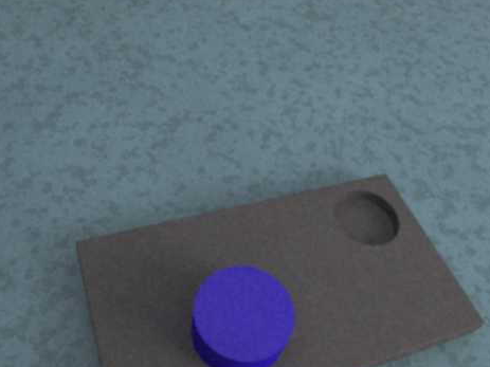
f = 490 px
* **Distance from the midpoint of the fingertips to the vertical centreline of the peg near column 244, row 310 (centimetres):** 4
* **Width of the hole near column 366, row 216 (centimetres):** 3
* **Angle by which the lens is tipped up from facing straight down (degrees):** 40
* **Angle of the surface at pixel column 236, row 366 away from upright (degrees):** 0
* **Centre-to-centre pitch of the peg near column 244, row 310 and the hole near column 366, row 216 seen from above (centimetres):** 7
